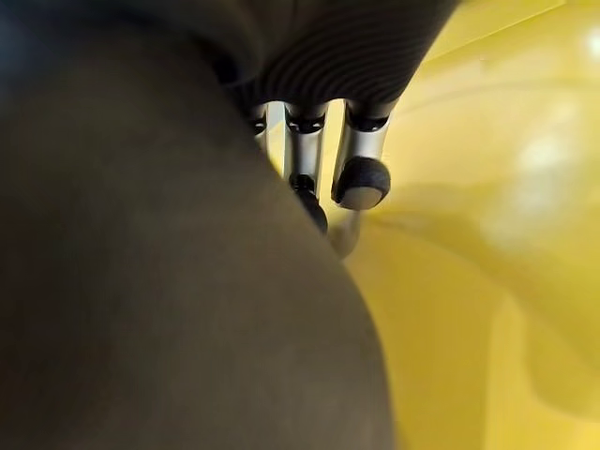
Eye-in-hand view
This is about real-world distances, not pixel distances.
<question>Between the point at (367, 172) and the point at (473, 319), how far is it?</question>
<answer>0.095 m</answer>
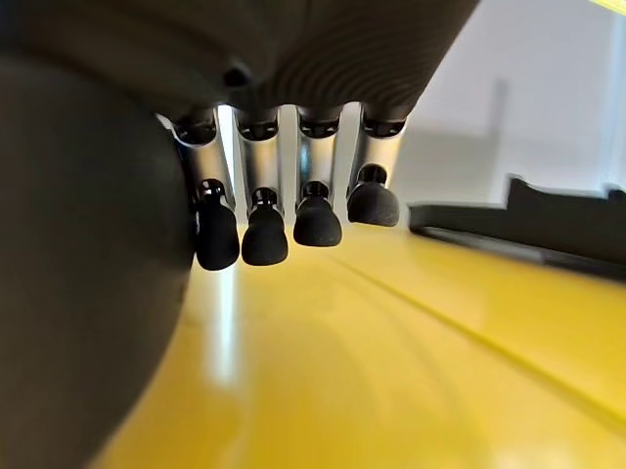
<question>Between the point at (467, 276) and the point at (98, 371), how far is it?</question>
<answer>0.269 m</answer>
